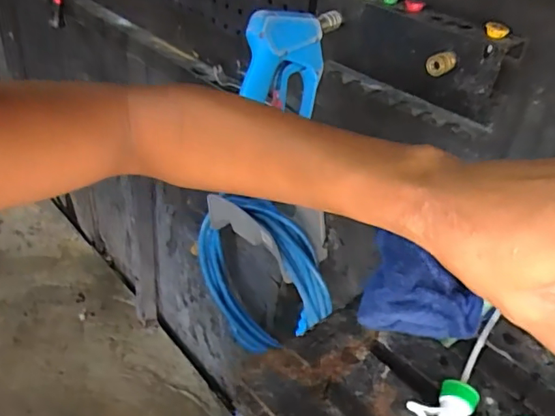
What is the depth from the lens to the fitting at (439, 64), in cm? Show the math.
Edges: (425, 63), (456, 63)
True size across the line of sight ≈ 3.8 cm
Apparent size = 456 - 425 = 31 px
Focal length ≈ 520 px
Depth = focal length × true size / apparent size = 520 × 3.8 / 31 = 63.7 cm
